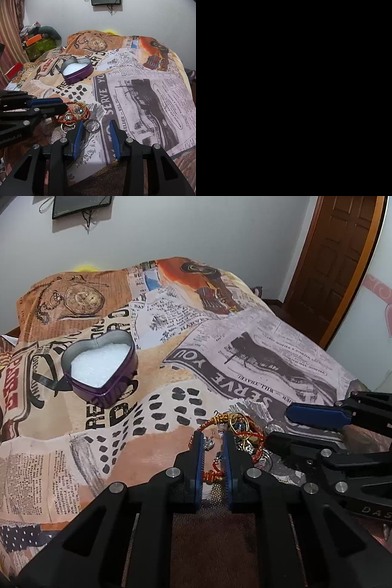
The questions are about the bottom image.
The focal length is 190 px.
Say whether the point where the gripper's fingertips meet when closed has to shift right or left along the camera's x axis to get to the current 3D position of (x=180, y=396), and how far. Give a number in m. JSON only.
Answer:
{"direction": "left", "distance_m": 0.026}

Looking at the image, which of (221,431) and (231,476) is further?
(221,431)

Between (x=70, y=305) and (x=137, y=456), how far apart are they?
482mm

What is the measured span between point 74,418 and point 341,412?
26.0 cm

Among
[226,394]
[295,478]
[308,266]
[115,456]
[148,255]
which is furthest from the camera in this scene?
[308,266]

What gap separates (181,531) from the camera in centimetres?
8.5

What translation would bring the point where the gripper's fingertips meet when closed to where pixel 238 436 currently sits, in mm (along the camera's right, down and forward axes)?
(18, 0, 3)

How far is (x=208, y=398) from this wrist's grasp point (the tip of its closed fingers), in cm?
4.5

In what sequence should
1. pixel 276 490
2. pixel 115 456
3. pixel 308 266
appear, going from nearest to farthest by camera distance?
pixel 276 490 → pixel 115 456 → pixel 308 266

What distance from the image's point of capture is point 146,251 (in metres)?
1.005

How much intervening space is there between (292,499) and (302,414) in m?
0.097

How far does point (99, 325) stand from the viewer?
0.272m

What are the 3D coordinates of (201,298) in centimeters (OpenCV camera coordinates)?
(1.0, -23.3, 42.2)

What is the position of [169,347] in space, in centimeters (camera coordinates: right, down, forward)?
(-3.6, -5.8, 23.8)

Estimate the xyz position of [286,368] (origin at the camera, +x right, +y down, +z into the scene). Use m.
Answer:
(0.120, -0.032, 0.226)

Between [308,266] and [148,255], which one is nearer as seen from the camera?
[148,255]

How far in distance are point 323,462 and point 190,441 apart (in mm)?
91

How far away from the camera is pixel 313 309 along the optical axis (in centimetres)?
151.2

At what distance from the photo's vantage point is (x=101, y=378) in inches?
7.28

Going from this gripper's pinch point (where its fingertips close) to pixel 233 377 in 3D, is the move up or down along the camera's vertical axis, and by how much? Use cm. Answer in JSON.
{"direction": "up", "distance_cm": 4.8}

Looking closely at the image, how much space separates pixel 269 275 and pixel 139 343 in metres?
1.972

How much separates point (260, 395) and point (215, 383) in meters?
0.046

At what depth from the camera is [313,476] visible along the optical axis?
0.094 metres

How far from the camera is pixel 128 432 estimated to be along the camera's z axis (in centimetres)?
14.4

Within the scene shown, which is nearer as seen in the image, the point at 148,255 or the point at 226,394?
the point at 226,394

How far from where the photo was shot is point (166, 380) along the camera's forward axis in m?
0.175

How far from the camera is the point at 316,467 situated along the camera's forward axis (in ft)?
0.292
